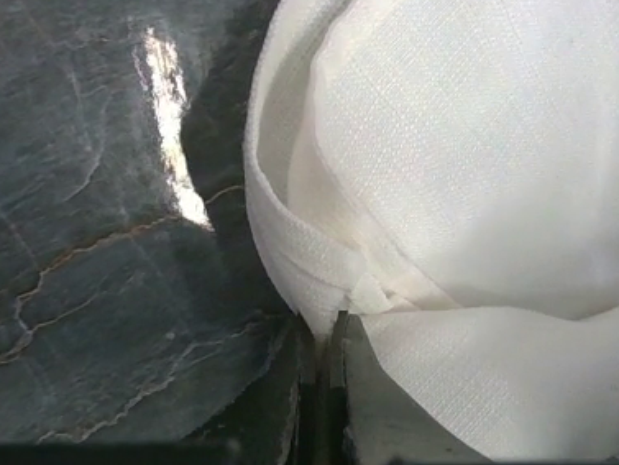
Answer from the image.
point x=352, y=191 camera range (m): 0.144
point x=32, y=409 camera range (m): 0.126
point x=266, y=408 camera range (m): 0.090
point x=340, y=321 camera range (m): 0.137
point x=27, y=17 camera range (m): 0.107
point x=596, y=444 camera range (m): 0.183
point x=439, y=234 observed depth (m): 0.161
